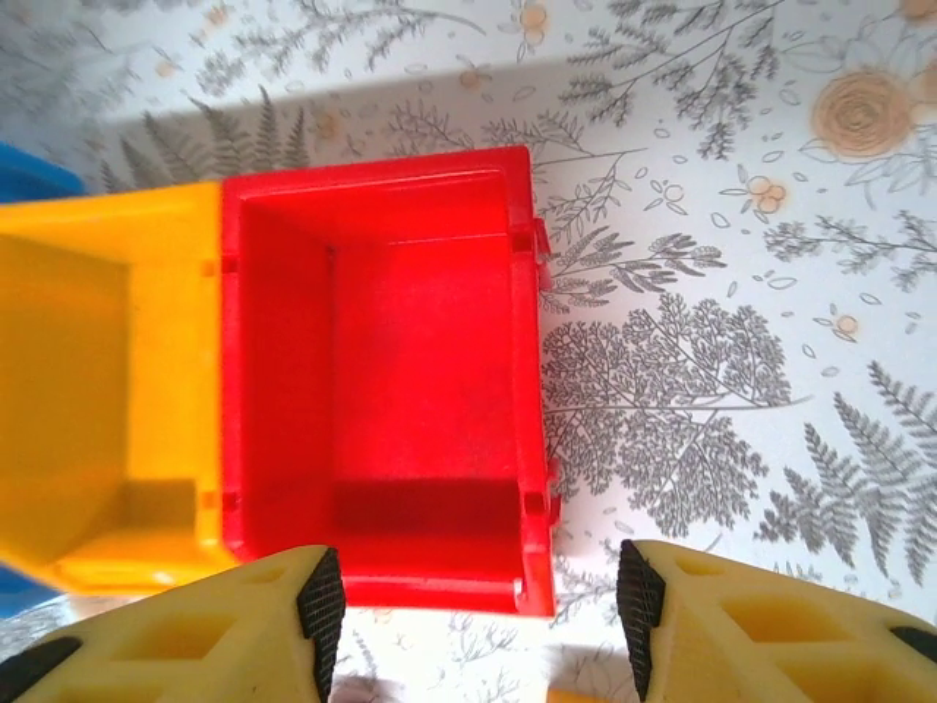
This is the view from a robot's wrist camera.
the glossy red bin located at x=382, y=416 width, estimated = 11.8 cm
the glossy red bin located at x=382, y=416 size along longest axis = 17.6 cm
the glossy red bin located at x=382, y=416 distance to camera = 28.1 cm
